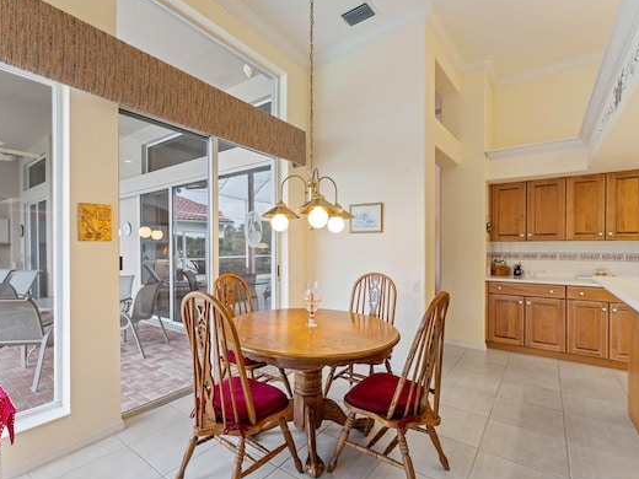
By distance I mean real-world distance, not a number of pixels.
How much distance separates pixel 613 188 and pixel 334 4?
385 centimetres

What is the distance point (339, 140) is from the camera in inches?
159

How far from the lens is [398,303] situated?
11.7ft

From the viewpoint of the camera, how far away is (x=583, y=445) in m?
2.26

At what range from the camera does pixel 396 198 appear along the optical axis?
361 cm

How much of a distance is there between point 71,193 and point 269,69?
265cm

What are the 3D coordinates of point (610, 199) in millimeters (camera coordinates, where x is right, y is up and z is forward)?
(3473, 472, 4032)

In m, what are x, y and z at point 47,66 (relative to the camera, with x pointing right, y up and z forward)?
(-1.59, 1.00, 1.85)

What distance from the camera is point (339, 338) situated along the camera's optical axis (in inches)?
80.5

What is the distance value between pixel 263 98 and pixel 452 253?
3.23 metres

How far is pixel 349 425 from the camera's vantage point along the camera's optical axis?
6.18 ft

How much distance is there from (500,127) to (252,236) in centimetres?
398

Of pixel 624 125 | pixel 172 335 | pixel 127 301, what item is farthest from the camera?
pixel 172 335

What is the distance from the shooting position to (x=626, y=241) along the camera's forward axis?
162 inches

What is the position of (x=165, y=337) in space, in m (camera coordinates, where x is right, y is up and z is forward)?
(-1.91, -1.21, 3.89)

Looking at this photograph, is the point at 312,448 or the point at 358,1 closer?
the point at 312,448

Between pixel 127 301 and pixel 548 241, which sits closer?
pixel 127 301

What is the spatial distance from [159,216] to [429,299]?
3057 mm

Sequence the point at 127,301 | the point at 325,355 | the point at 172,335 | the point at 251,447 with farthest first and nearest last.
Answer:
the point at 172,335, the point at 127,301, the point at 251,447, the point at 325,355

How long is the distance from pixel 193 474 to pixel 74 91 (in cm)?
255

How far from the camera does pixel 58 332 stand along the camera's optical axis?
6.85 feet

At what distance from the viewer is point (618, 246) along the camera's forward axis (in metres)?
4.22

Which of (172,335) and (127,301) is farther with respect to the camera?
(172,335)
